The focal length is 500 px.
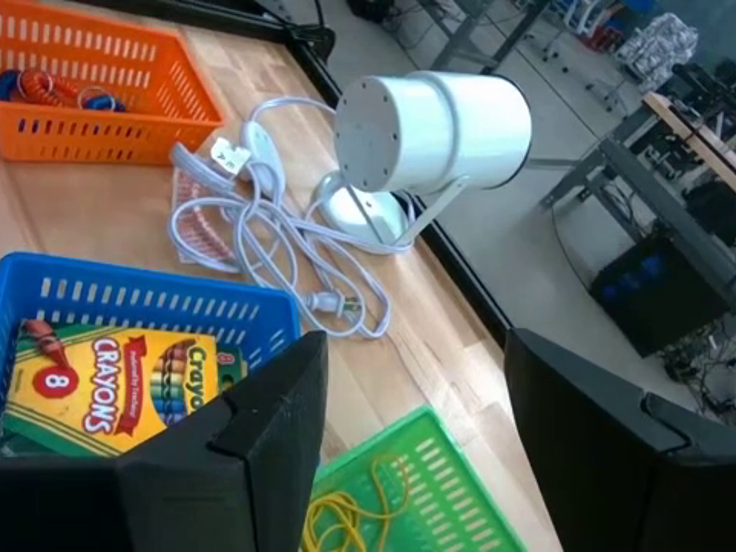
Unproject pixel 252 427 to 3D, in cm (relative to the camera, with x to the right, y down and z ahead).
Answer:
(-1.5, 2.0, 6.6)

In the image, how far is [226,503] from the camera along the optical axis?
53mm

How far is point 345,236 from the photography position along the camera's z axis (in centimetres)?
45.1

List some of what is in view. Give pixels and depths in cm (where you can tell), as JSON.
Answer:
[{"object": "cylinder", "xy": [433, 137], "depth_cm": 38.6}, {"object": "cord", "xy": [275, 230]}, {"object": "red-orange basket", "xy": [86, 85], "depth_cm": 40.8}, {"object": "crayon box", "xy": [100, 376], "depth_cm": 25.0}, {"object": "blue basket", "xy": [123, 331], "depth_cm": 27.1}, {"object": "green basket", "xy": [393, 476], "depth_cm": 33.6}]

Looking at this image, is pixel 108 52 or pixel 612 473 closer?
pixel 612 473

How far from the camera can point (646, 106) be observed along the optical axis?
257.5cm

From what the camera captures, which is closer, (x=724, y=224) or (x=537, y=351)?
(x=537, y=351)

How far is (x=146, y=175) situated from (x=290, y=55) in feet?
1.058

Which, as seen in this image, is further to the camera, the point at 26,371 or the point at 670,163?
the point at 670,163

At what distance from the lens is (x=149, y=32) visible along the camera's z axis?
0.406 m

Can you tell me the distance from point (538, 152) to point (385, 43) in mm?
1265

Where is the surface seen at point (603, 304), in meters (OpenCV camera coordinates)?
(1.262, 0.152, 2.643)

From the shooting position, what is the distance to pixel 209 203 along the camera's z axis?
14.26 inches

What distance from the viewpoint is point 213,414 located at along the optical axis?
6.9 cm

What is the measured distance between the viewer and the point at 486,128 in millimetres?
410

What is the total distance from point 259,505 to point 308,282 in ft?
1.143

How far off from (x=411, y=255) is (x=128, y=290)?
298 mm

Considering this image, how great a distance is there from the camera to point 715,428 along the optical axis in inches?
2.50
